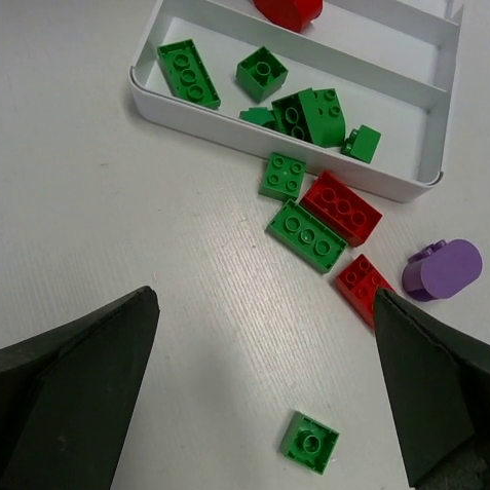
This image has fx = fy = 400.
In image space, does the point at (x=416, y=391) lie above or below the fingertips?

The point at (x=416, y=391) appears below the fingertips in the picture.

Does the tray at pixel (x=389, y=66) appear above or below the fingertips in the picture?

In the picture, the tray at pixel (x=389, y=66) is above the fingertips.

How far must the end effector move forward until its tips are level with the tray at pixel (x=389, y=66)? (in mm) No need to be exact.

Around 316 millimeters to go.

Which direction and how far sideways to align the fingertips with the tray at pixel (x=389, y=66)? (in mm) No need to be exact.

Roughly 112 millimeters right.

